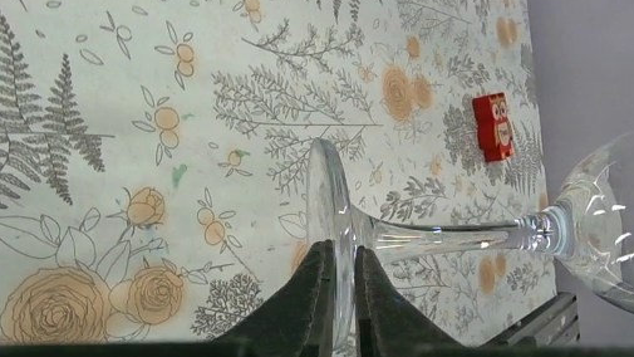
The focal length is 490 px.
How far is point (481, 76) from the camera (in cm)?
54.0
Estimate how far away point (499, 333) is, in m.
0.52
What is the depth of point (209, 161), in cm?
25.1
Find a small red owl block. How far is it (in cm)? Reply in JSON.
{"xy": [495, 138], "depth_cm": 51.0}
